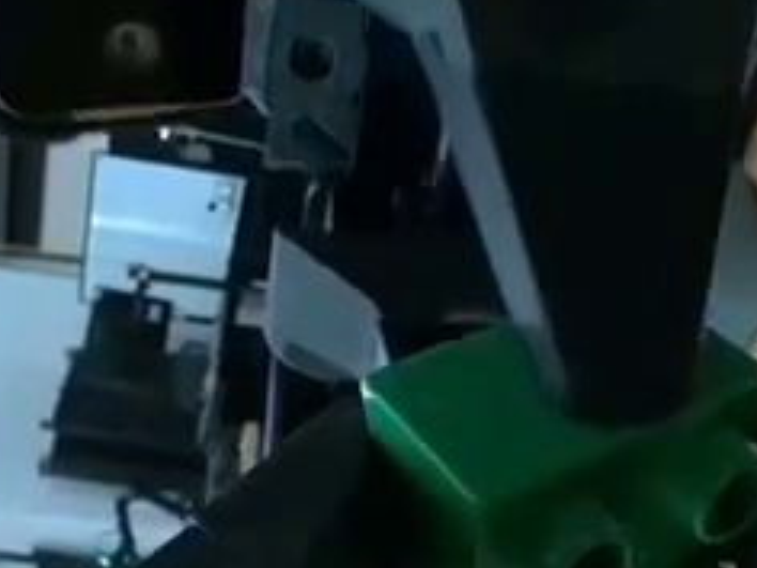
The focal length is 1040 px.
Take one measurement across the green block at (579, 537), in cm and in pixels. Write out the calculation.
Actual size: about 3.2 cm
Edge pixels: (397, 550), (752, 525)
Apparent size = sqrt((752 - 397)^2 + (550 - 525)^2) = 356 px
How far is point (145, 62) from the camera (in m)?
0.174
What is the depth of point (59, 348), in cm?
529.5
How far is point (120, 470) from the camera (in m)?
4.569
